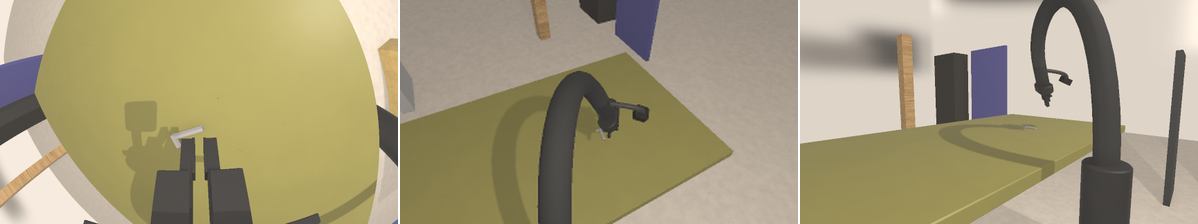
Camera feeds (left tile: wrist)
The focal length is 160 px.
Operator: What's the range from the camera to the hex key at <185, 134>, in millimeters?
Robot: 206 millimeters
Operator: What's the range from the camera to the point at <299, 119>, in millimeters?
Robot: 169 millimeters
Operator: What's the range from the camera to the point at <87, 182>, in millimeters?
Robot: 1999 millimeters
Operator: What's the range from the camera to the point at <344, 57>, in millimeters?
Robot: 127 millimeters
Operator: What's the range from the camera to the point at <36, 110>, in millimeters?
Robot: 1307 millimeters
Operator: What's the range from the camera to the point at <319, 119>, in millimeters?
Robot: 162 millimeters
